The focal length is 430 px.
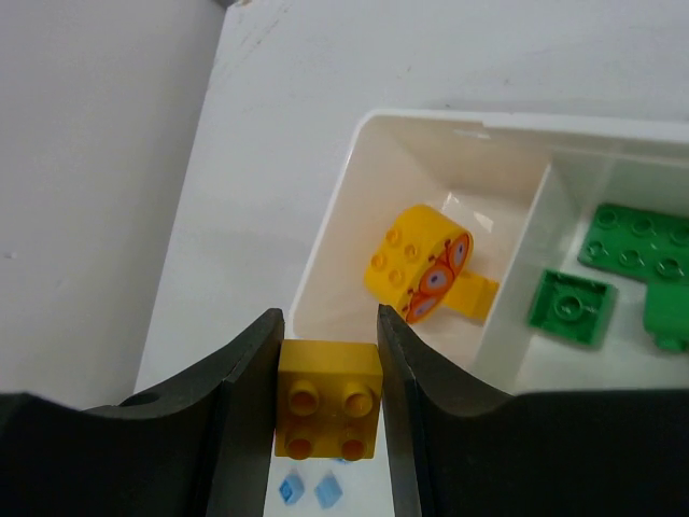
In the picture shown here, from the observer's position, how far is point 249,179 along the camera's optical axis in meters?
0.488

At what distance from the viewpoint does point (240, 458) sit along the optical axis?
0.084 meters

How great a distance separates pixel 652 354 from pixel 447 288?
10.3 centimetres

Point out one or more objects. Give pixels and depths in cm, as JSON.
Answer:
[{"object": "yellow square lego", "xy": [328, 414], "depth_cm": 12.3}, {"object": "yellow round lego", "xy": [415, 264], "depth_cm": 22.2}]

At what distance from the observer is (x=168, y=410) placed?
6.1 centimetres

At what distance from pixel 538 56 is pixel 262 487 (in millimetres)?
294

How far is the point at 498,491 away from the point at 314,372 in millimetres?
82

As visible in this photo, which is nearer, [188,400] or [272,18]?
[188,400]

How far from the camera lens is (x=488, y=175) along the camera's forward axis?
25.1 cm

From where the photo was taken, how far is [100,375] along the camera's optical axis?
2.090 feet

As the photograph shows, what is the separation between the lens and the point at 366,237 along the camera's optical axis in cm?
26.4

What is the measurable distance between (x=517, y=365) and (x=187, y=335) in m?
0.404

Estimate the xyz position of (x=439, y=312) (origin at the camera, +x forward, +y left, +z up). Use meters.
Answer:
(0.286, -0.063, -0.034)

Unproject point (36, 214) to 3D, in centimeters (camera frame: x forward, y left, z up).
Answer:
(55.5, 41.0, 6.2)

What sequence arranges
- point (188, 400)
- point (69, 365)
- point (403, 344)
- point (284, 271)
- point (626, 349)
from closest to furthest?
point (188, 400)
point (403, 344)
point (626, 349)
point (284, 271)
point (69, 365)

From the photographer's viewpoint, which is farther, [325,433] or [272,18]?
[272,18]

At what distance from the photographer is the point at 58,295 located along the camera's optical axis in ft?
1.919

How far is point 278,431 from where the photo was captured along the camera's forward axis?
12.4cm
